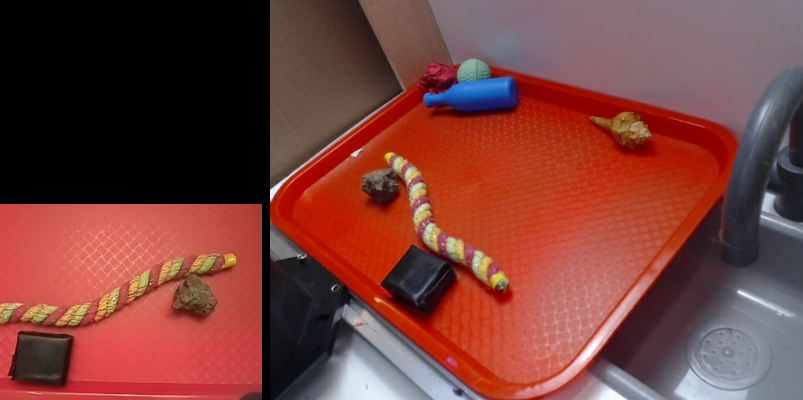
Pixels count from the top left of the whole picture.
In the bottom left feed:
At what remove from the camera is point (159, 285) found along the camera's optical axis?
0.976 ft

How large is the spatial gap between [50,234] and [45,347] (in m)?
0.110

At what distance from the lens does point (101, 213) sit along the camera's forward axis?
0.305m

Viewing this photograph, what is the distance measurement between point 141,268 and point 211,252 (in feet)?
0.221

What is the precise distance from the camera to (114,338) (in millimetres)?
290

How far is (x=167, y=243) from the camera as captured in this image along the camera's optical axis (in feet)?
0.999

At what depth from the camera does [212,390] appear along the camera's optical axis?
0.928 ft

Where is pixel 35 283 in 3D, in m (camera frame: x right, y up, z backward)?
(-0.090, 0.017, -0.293)

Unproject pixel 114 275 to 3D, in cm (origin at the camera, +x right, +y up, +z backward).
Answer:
(-1.5, 2.5, -29.8)

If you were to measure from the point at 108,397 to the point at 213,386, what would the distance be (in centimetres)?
9.5

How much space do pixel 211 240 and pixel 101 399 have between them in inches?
7.05

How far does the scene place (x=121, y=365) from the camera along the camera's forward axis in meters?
0.287

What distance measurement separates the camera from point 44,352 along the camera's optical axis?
26.4 centimetres

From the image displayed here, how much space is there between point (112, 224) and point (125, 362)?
13.1cm

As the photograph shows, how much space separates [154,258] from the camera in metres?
0.302

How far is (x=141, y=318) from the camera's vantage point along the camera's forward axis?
294 millimetres

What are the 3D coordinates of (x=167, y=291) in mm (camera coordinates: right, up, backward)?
(34, 10, -298)

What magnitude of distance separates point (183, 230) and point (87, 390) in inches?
6.85
